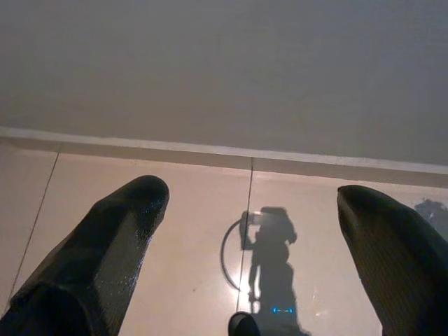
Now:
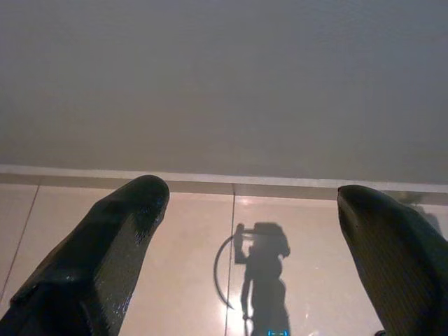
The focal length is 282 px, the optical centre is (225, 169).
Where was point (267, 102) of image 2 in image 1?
[297, 67]
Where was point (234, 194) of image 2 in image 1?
[253, 169]
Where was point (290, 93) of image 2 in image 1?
[324, 57]
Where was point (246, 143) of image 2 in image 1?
[269, 114]
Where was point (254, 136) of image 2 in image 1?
[279, 106]
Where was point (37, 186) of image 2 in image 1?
[57, 153]
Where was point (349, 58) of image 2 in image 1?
[398, 14]
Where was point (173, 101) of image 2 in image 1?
[196, 63]
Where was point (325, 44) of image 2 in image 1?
out of view
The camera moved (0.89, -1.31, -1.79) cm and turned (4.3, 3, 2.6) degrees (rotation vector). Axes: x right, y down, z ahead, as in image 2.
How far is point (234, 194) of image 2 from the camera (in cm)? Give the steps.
Match in image 1: (253, 169)
Lens distortion: small
With the camera's turn undone = (253, 169) rotated by (-4.3, -3, -2.6) degrees = (239, 189)
Disparity in x = 239 - 234 = 5 px, too small to triangulate
Depth ≈ 73.4 cm
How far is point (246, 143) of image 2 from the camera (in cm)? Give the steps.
Match in image 1: (269, 114)
Lens distortion: small
With the camera's turn undone = (269, 114) rotated by (-4.3, -3, -2.6) degrees = (252, 134)
Disparity in y = 134 - 143 = -9 px, too small to triangulate
Depth ≈ 48.2 cm
